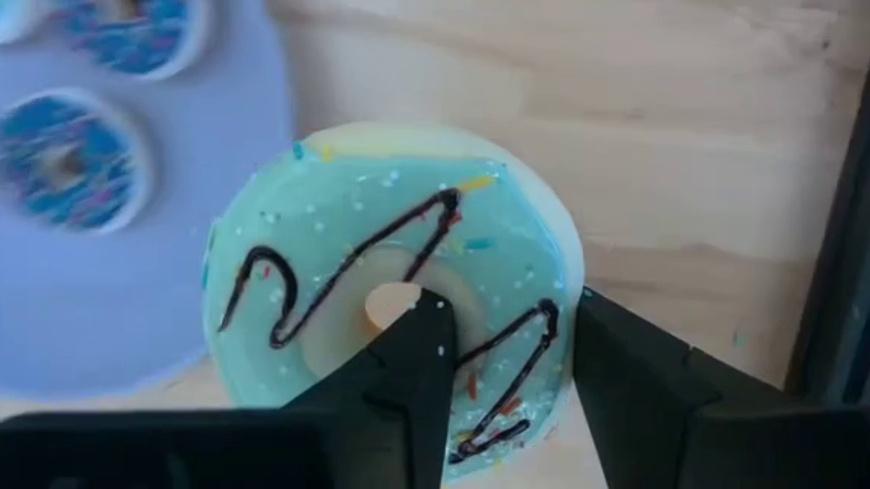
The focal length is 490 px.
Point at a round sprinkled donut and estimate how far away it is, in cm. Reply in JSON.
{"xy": [71, 150], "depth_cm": 16.2}
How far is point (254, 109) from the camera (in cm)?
15.8
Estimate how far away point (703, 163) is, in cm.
17.0
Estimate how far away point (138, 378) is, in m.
0.178
